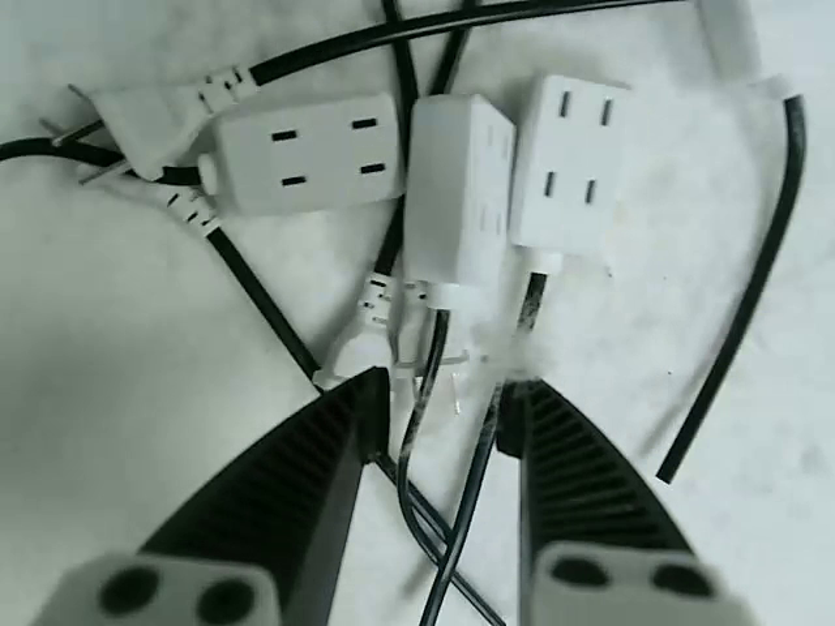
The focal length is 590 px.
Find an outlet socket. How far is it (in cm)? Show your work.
Location: (303, 171)
Edges: (219, 169), (398, 145)
Size in the image = sqrt((398 - 219)^2 + (169 - 145)^2) = 181 px
Real size ≈ 4.9 cm
Distance = focal length * real size / size in the image = 590 * 4.9 / 181 = 16.0 cm
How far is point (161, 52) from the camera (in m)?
0.17
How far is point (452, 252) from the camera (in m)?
0.16
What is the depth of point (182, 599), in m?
0.07
